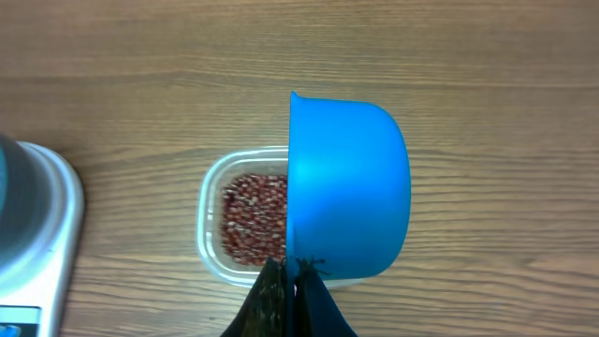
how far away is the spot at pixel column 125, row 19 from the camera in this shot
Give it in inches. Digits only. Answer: 15.7
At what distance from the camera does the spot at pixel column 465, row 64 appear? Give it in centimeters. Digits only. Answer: 37.8
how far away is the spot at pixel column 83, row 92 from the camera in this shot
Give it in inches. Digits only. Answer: 14.5
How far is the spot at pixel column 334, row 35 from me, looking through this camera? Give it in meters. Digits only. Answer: 0.390
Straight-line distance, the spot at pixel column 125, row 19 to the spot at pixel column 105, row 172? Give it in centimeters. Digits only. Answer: 21.0
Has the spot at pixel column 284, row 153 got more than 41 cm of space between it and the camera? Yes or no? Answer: No
